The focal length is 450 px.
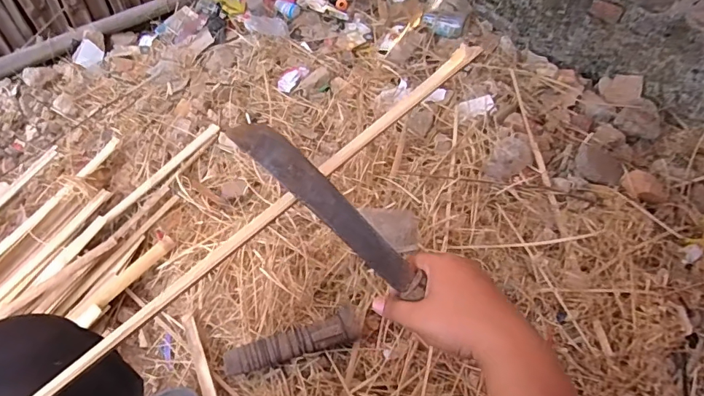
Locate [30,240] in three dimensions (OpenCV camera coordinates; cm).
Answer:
(-63.7, 8.5, 83.3)

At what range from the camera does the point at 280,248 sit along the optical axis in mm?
845

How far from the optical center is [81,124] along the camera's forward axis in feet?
3.346

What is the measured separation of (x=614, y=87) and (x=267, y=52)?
861 mm

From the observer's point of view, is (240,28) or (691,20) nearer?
(691,20)

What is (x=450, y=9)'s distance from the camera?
1.314 metres

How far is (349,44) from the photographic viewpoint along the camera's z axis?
1.227 m

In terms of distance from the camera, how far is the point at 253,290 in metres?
0.808

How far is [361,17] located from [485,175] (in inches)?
24.20

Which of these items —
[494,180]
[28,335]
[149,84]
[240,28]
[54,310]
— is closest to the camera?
[28,335]

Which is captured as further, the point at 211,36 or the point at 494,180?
the point at 211,36

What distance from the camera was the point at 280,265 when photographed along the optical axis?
80.9cm

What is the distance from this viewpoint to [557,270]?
889 millimetres

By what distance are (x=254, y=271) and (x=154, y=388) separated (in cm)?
26.3

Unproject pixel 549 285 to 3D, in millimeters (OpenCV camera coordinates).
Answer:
(351, 159, 871)

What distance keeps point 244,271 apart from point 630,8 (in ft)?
3.399

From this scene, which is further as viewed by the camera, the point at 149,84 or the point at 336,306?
the point at 149,84

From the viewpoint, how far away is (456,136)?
1044 millimetres

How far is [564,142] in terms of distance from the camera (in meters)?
1.083

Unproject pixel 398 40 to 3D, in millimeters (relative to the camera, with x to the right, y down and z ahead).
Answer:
(118, -421, 1231)

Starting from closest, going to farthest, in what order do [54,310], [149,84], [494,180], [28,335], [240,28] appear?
[28,335] → [54,310] → [494,180] → [149,84] → [240,28]

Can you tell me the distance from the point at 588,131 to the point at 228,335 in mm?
906

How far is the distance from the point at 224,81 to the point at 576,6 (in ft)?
2.902
